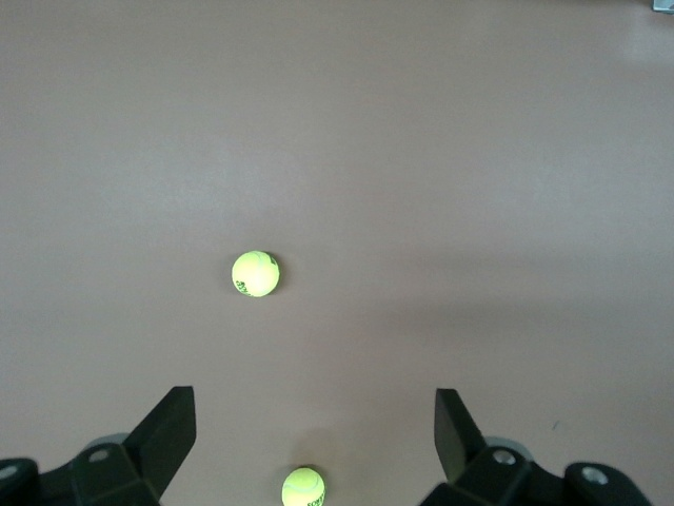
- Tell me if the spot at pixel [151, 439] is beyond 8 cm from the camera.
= yes
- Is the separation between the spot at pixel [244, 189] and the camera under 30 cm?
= no
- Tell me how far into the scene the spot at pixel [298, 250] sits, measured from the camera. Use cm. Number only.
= 64
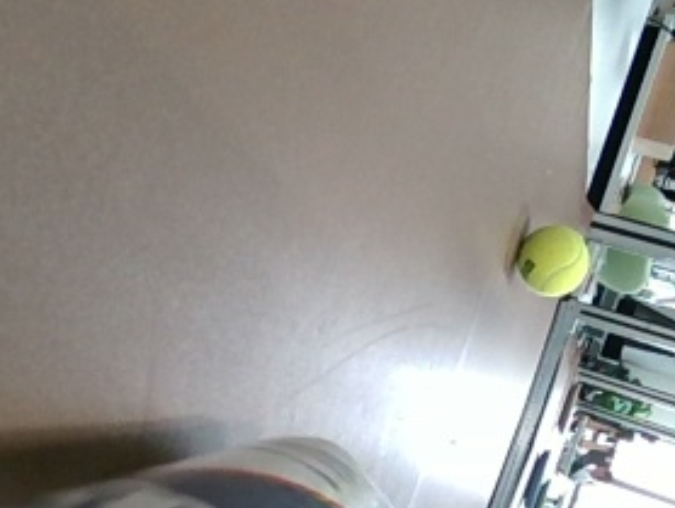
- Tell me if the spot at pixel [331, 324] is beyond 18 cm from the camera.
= yes
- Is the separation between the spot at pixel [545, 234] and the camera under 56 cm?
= no
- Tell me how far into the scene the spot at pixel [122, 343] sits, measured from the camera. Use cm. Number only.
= 24
